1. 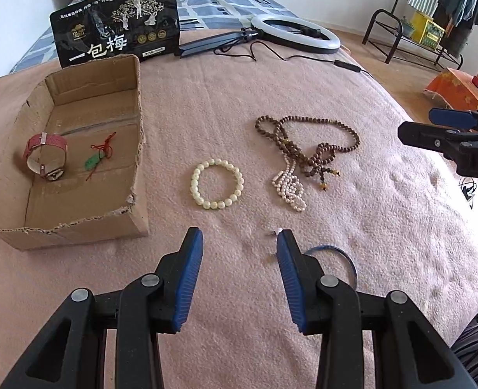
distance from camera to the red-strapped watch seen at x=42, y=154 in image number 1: 24 cm
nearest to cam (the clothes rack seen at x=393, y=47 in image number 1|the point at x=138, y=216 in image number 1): The point at x=138, y=216 in image number 1
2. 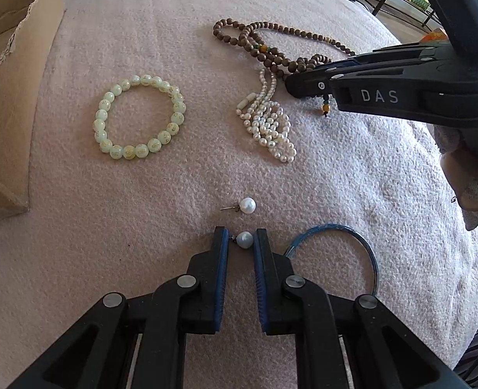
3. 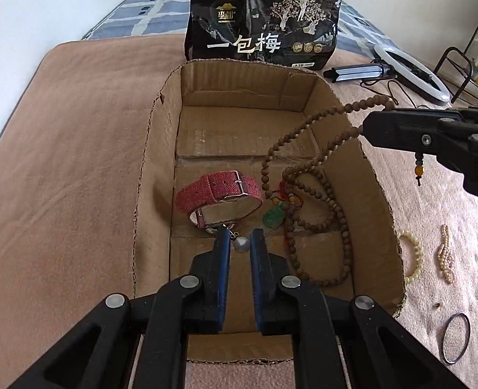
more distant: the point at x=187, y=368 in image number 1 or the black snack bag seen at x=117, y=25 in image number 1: The black snack bag seen at x=117, y=25 in image number 1
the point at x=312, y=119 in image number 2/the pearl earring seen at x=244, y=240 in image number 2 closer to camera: The pearl earring seen at x=244, y=240 in image number 2
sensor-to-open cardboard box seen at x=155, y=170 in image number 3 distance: 17 cm
